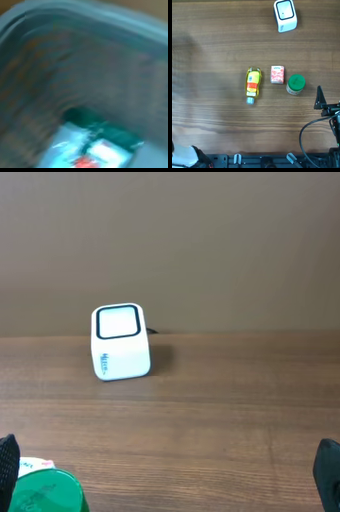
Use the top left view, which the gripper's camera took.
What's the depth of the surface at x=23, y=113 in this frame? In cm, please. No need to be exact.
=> 43 cm
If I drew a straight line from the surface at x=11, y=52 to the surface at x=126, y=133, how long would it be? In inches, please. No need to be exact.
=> 10 in
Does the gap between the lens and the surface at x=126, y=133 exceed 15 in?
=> Yes
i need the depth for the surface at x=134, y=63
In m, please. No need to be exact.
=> 0.33 m
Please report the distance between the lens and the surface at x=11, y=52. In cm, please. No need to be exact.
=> 35 cm
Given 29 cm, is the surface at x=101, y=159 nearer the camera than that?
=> No
